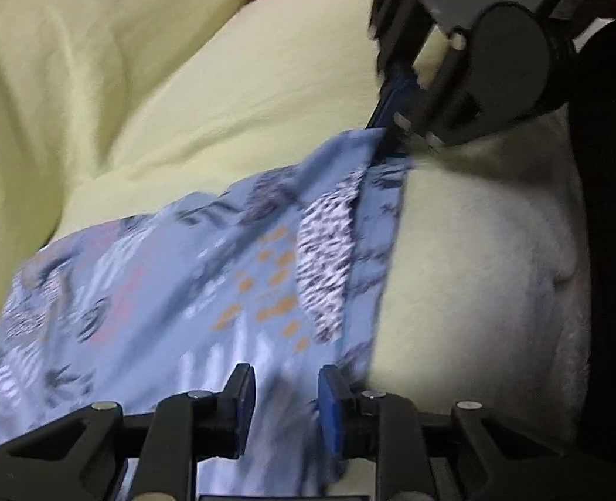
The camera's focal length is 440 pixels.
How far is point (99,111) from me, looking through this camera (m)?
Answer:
0.574 m, roughly.
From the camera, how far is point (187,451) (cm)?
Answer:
About 7.5 cm from the camera.
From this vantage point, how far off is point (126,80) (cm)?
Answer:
58.7 cm from the camera.
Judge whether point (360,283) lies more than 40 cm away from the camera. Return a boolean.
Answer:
false
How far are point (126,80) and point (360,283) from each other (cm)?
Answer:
Close to 55.6 cm.
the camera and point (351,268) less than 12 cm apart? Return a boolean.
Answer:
false
